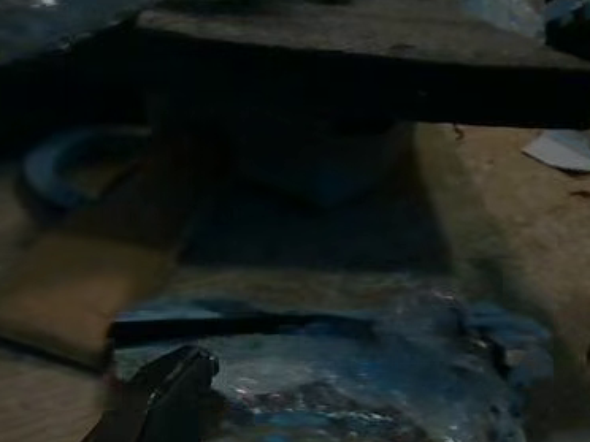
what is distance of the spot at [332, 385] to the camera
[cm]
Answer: Somewhere near 15.9 cm.
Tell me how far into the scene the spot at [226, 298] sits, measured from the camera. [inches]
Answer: About 7.4 in from the camera.
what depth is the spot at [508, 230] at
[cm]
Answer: Around 23.8 cm.
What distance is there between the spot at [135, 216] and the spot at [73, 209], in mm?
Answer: It comes to 19 mm.
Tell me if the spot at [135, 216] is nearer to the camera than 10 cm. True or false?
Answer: false
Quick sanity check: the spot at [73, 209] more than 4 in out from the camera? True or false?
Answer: true
